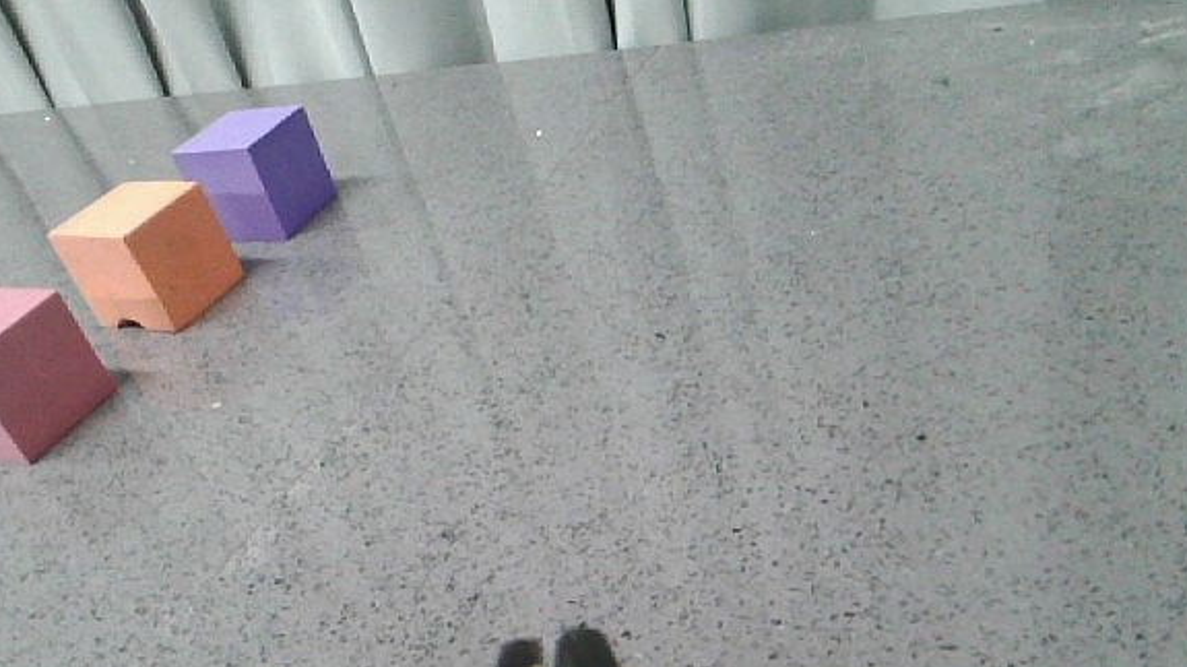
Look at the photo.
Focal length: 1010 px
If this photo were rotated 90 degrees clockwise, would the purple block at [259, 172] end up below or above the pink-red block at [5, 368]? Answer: below
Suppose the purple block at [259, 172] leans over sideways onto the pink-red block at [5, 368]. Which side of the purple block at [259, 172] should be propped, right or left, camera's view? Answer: left
